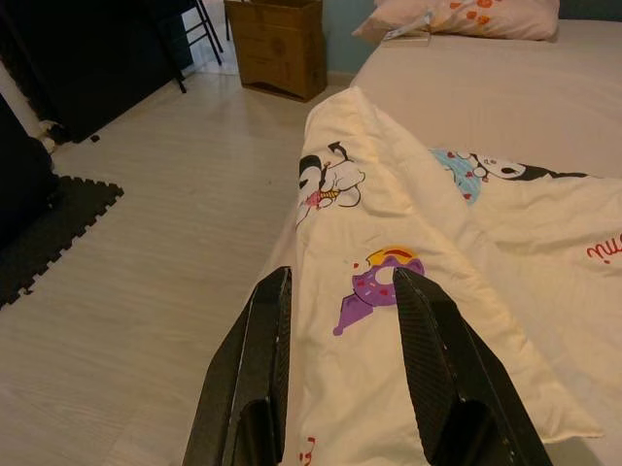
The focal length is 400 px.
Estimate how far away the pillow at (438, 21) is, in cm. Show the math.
Real span ≈ 58.5 cm
Edges: (364, 21), (557, 21)
Span in the image = 557 - 364 = 193 px
Distance from the camera = focal length · real span / span in the image = 400 · 58.5 / 193 = 121.2 cm
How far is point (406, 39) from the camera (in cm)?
122.9
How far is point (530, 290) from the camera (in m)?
0.52
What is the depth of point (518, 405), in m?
0.07
